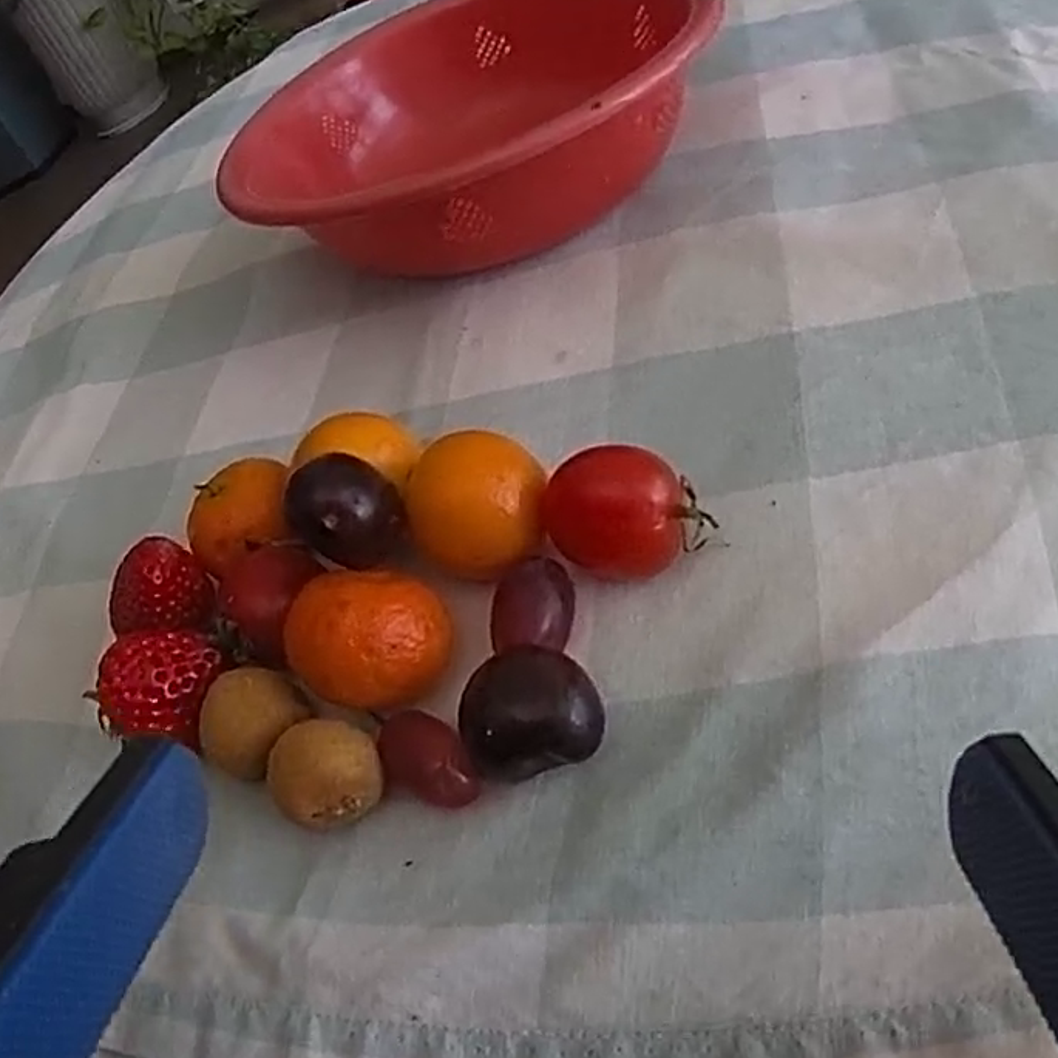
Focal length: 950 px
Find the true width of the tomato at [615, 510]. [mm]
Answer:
32 mm wide.
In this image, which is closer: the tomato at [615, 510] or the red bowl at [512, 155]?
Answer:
It looks like the tomato is nearer.
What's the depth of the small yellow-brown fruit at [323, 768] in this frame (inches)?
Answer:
It's roughly 7.7 in from the lens.
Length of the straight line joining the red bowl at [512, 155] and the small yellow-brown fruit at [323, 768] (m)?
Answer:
About 0.167 m, straight-line.
